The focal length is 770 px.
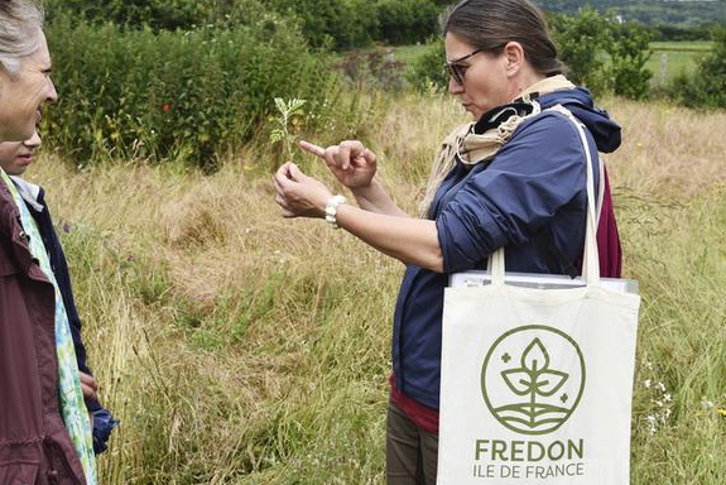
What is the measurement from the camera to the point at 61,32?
7.27 meters

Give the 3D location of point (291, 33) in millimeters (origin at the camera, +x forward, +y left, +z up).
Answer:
(8026, 753, 2190)

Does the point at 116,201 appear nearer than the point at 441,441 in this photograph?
No

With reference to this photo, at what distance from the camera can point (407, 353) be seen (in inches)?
75.0

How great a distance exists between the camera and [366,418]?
10.4ft

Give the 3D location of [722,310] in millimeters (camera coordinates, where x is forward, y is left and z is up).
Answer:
(3784, -1791, -336)

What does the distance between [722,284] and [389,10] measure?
4590cm

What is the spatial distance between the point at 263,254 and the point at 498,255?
3210 mm

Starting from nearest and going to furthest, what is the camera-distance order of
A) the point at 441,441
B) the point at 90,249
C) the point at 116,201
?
the point at 441,441 < the point at 90,249 < the point at 116,201

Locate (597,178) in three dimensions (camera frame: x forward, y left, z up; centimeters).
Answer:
(168, -52, 14)

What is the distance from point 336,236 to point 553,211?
332cm

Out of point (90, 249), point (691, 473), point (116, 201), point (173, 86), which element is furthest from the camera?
point (173, 86)

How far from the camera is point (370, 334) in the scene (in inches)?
151

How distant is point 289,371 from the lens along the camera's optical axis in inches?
147

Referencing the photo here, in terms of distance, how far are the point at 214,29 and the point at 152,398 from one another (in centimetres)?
646

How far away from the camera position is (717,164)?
7328 mm

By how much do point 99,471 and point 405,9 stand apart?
48.2 meters

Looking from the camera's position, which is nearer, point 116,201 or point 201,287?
point 201,287

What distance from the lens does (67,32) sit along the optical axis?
7.21 meters

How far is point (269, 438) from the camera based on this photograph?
3.19 metres

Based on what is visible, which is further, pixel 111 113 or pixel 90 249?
pixel 111 113

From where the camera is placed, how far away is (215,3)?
10.9 m

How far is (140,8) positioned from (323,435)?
8.53 meters
